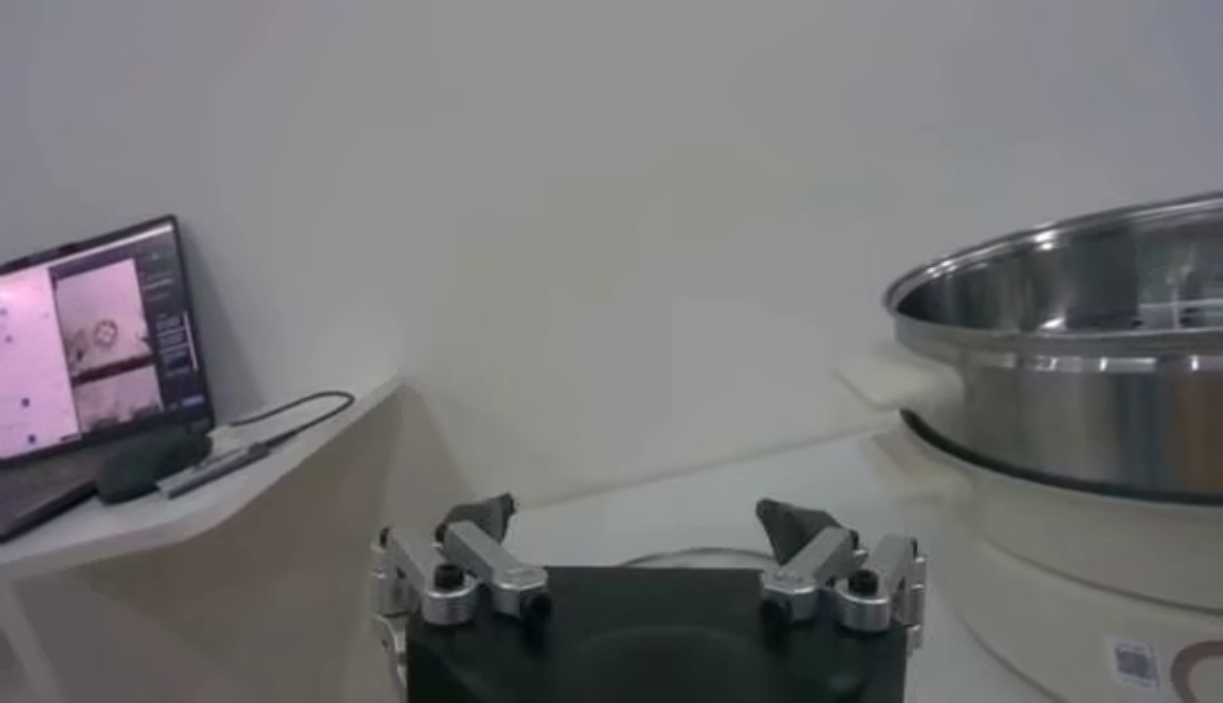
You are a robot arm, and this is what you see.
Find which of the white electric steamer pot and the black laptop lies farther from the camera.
Farther: the black laptop
